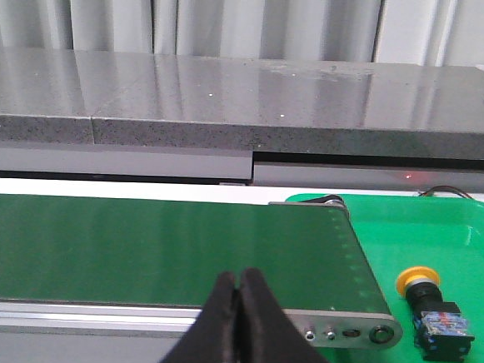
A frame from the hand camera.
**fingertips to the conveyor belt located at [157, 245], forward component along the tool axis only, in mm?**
200 millimetres

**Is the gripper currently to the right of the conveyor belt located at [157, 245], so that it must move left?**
Yes

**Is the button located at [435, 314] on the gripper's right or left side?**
Right

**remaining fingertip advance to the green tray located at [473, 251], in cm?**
32.1 centimetres

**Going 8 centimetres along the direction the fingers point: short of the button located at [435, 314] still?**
Yes

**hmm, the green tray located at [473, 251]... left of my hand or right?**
Right

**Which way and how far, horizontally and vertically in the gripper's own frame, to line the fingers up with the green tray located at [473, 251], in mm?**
Right: 262 millimetres / down: 159 millimetres

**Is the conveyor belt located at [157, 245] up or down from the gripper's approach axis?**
Down

